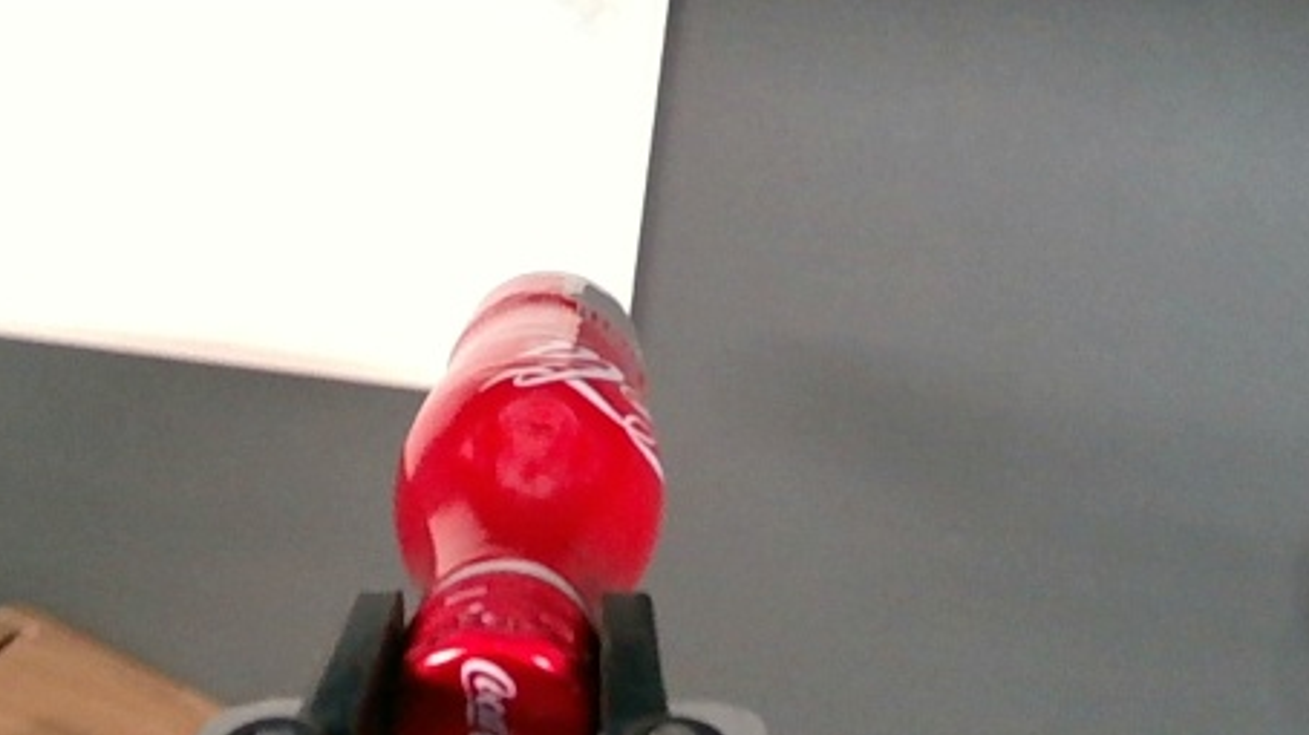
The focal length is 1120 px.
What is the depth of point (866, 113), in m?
0.520
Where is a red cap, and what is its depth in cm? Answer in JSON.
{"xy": [500, 661], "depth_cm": 12.8}
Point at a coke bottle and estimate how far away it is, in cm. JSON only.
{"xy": [531, 477], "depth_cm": 17.6}
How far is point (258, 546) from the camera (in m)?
0.562
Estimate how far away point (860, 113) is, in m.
0.520
